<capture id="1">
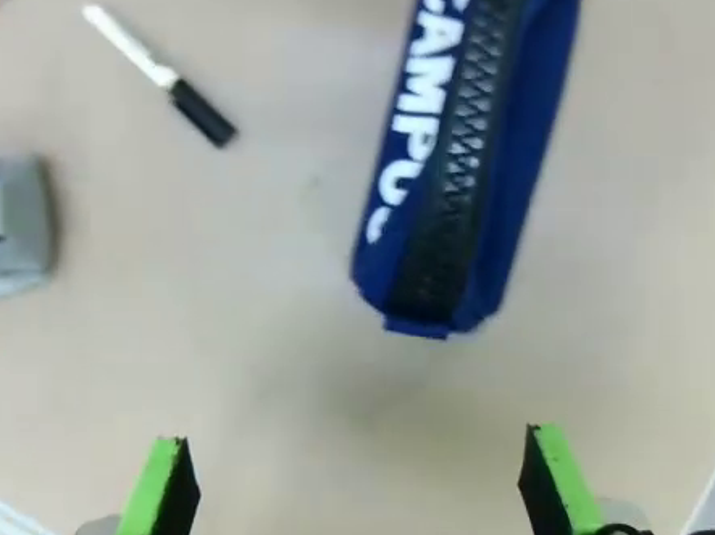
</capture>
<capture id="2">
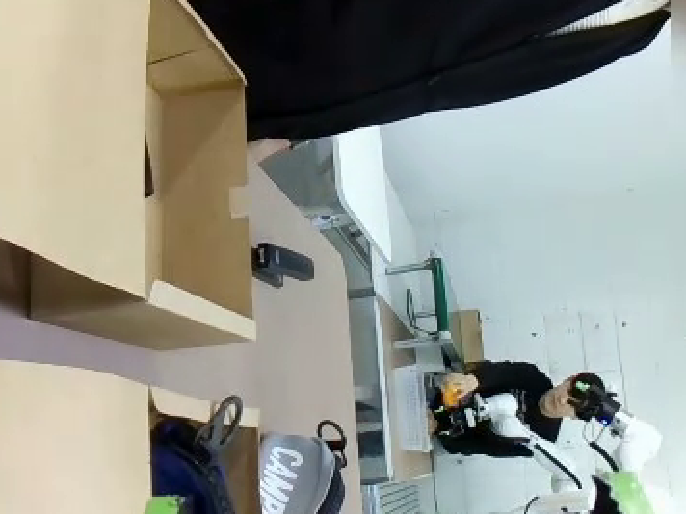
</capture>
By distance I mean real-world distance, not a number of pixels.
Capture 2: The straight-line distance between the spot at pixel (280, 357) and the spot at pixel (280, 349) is 16 millimetres.
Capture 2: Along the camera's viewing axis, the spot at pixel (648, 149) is 3350 millimetres out.
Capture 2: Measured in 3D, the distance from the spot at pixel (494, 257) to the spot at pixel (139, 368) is 3409 millimetres.
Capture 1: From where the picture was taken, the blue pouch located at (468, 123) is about 226 millimetres away.
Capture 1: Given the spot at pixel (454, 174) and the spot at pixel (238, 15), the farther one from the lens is the spot at pixel (238, 15).
